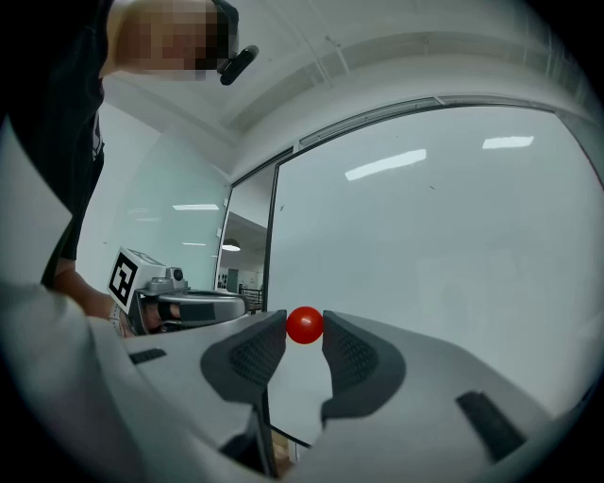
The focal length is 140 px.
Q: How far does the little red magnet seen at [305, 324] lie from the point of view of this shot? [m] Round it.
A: 0.10
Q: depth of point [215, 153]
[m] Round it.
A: 1.56
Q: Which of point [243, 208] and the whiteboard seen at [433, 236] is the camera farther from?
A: point [243, 208]
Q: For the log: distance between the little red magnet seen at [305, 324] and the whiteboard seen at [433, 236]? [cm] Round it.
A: 26
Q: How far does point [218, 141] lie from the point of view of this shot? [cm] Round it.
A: 160
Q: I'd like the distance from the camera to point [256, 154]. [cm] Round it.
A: 137
